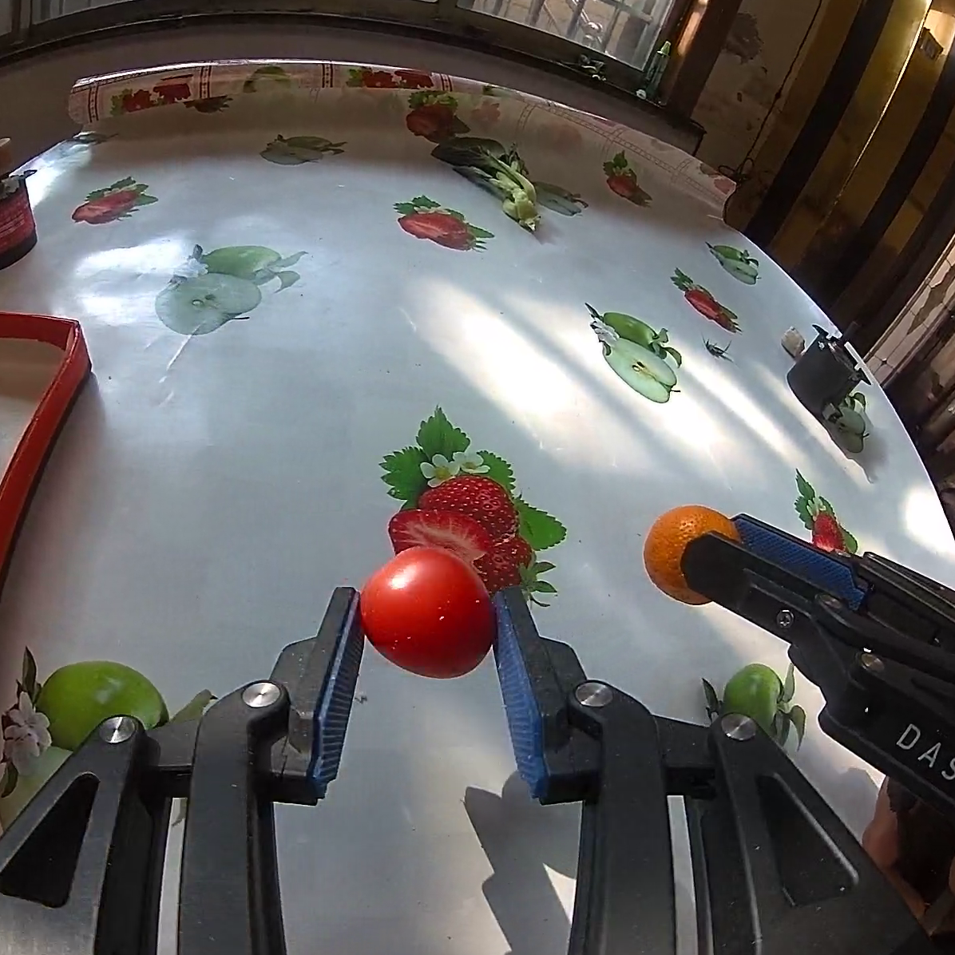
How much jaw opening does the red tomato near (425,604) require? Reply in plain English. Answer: About 33 millimeters across.
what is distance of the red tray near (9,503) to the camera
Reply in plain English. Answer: 129 millimeters, roughly.
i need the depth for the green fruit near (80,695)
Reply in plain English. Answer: That's 122 millimeters.
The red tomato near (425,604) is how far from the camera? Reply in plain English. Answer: Somewhere near 109 millimeters.
